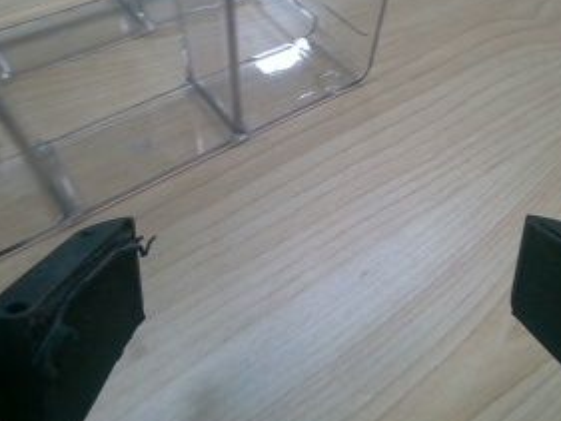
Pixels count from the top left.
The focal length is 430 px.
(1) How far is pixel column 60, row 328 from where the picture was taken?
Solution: 6.5cm
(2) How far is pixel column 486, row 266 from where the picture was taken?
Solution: 17.3cm
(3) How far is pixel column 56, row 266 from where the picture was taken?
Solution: 7.2cm
